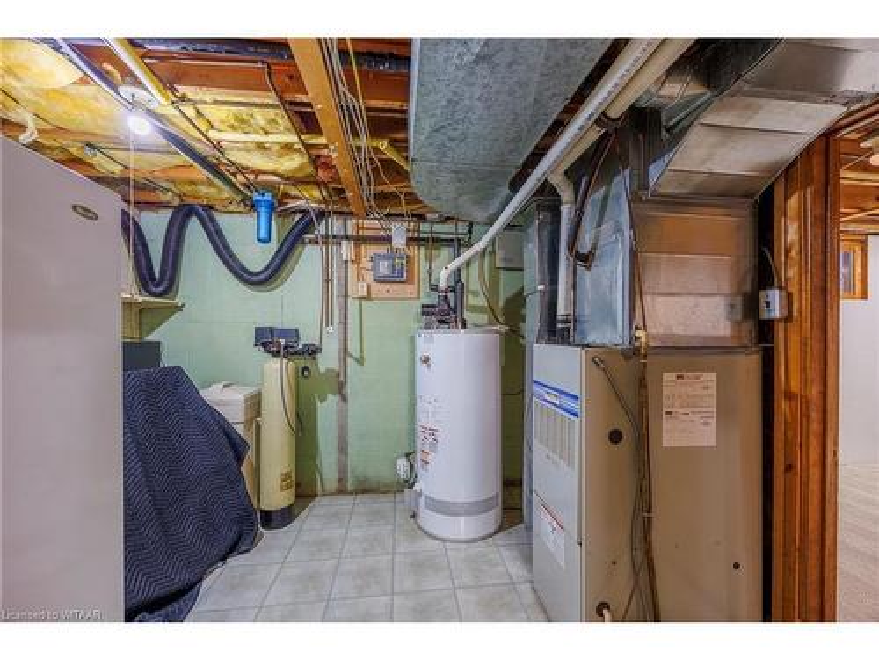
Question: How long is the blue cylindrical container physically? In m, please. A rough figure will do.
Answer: 0.3 metres

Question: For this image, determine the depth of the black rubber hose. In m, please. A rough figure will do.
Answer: 2.8 metres

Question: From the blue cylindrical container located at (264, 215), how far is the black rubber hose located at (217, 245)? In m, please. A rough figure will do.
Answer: 0.4 metres

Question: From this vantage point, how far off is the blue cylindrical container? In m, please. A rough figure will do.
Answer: 2.6 metres

